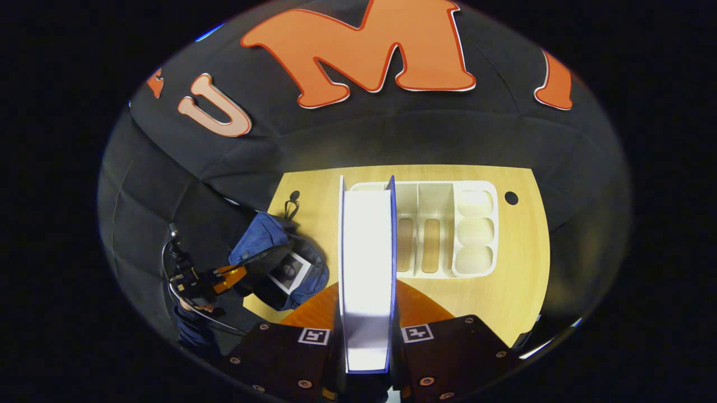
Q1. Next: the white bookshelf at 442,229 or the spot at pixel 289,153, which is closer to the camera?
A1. The white bookshelf at 442,229 sits closer.

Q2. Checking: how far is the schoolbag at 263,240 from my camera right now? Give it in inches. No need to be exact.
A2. 22 inches from the camera.

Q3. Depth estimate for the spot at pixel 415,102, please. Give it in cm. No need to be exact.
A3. 30 centimeters.

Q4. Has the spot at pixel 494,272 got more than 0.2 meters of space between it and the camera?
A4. yes

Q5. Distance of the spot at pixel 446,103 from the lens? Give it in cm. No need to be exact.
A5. 29 centimeters from the camera.

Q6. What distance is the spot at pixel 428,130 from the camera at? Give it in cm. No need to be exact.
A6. Depth: 40 centimeters.

